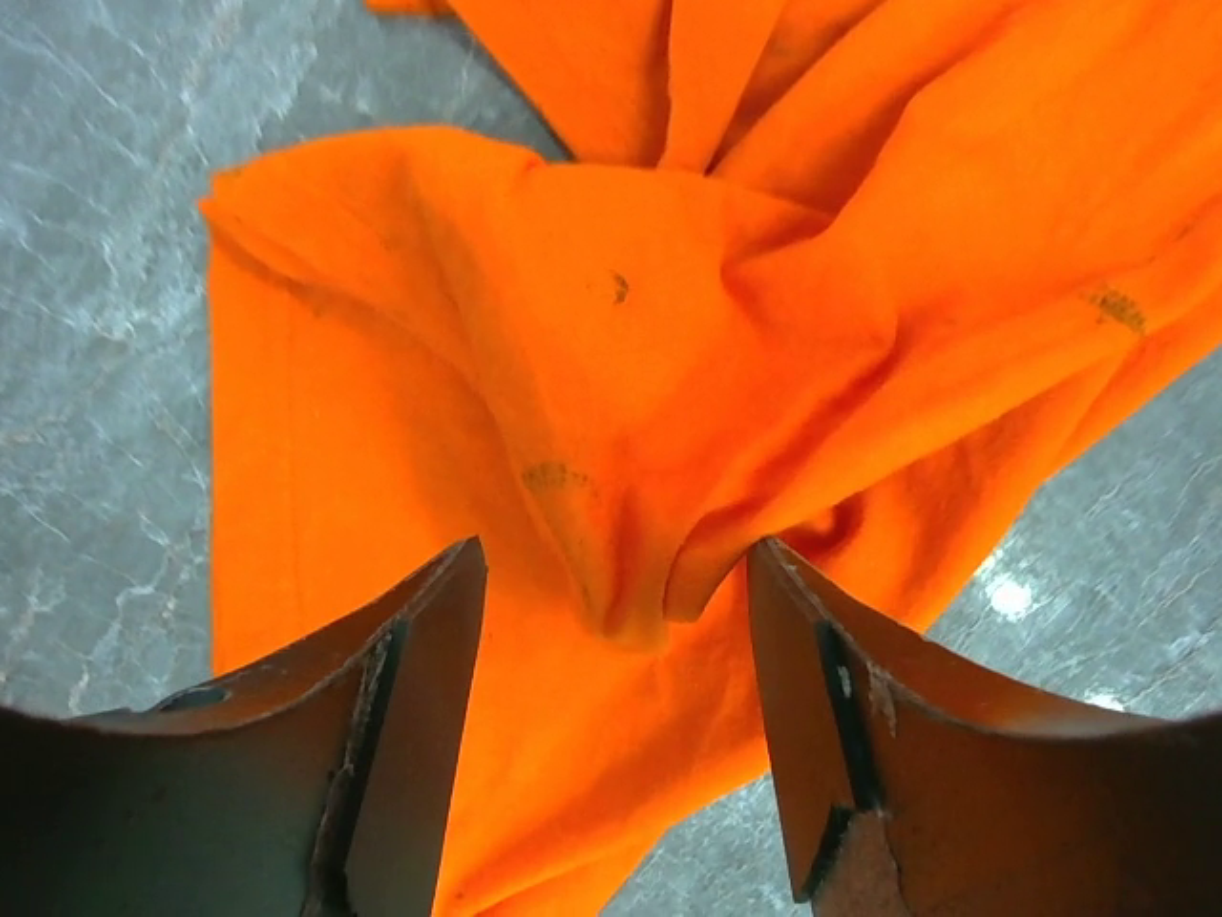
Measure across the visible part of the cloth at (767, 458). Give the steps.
Physical span ≈ 23.4 cm
Edges: (216, 458), (1072, 458)
Span in the image = 1072 - 216 = 856 px
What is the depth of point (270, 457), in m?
0.208
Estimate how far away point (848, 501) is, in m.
0.196
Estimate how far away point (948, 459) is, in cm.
19.1
